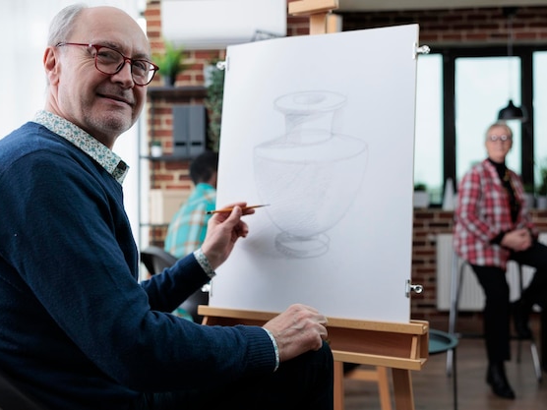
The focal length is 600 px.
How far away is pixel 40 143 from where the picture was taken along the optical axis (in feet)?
3.34

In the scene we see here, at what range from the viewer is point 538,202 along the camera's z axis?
514 cm

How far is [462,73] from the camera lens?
542 centimetres

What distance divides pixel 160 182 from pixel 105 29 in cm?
314

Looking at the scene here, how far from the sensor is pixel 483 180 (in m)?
3.57

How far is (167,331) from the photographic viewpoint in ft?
3.34

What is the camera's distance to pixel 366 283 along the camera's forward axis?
160 cm

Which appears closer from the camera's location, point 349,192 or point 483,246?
point 349,192

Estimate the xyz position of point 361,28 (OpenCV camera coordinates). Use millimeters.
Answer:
(776, -1562, 5334)

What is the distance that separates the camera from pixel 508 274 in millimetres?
5080

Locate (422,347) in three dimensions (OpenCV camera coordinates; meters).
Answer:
(0.37, 0.36, 1.52)

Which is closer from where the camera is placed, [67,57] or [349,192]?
[67,57]

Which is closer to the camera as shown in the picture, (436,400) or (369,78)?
(369,78)

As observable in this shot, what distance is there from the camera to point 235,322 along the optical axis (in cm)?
174

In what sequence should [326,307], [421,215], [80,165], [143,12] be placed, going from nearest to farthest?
[80,165]
[326,307]
[143,12]
[421,215]

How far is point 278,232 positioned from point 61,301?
83 cm

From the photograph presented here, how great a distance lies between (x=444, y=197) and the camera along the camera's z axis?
17.4 ft

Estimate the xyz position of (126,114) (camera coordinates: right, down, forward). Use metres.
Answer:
(-0.31, -0.19, 1.27)

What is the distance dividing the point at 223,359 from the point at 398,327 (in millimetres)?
582

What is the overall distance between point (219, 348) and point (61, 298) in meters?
0.29

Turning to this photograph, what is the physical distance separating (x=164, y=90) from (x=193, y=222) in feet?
5.16

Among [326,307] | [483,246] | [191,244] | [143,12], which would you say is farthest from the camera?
[143,12]

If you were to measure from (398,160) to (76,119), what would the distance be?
834 millimetres
